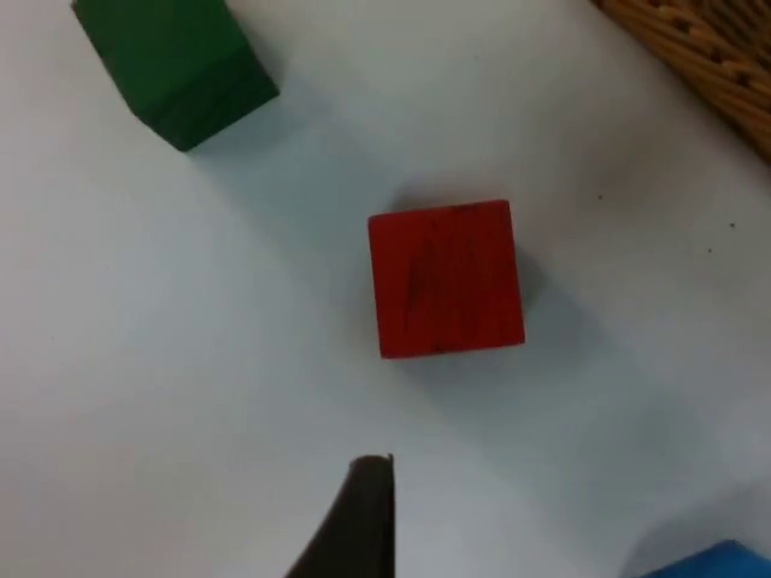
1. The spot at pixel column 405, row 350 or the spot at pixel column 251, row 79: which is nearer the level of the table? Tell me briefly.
It's the spot at pixel column 251, row 79.
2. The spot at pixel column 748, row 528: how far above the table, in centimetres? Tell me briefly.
Its height is 0.0cm.
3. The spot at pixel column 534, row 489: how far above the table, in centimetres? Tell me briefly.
Its height is 0.0cm.
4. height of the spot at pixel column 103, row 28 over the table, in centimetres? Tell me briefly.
Its height is 4.6cm.
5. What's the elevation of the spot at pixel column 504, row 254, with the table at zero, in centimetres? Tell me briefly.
Its height is 4.8cm.
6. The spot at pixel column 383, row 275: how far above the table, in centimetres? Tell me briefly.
Its height is 4.8cm.
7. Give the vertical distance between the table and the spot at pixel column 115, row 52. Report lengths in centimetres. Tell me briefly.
It's 4.6cm up.
